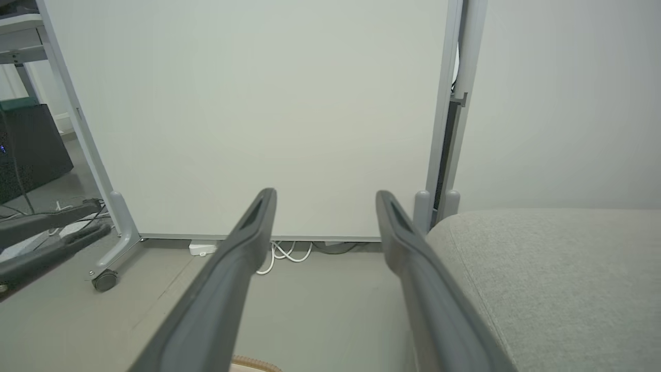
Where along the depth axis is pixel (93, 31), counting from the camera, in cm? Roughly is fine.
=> 58 cm.
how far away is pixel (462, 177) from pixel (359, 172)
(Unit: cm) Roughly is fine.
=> 28 cm.
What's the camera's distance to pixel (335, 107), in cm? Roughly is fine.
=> 62 cm.
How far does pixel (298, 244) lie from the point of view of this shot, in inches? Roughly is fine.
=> 35 in.
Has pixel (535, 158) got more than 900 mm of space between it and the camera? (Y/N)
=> N.
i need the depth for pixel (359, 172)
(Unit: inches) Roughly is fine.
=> 27 in.
